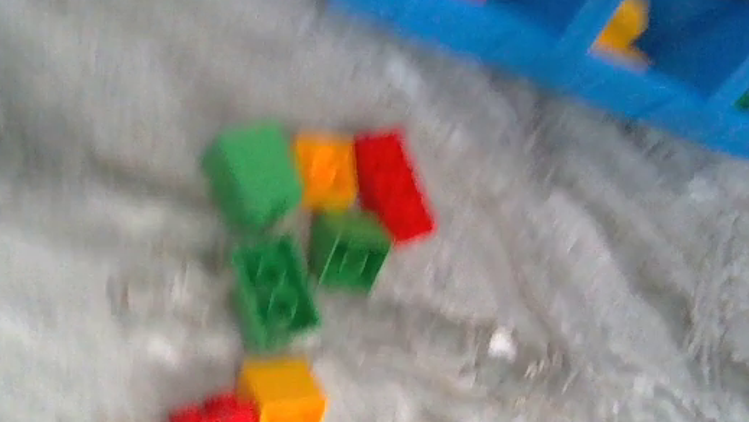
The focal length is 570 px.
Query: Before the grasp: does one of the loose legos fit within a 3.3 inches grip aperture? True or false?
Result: true
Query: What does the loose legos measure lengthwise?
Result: approximately 2 inches
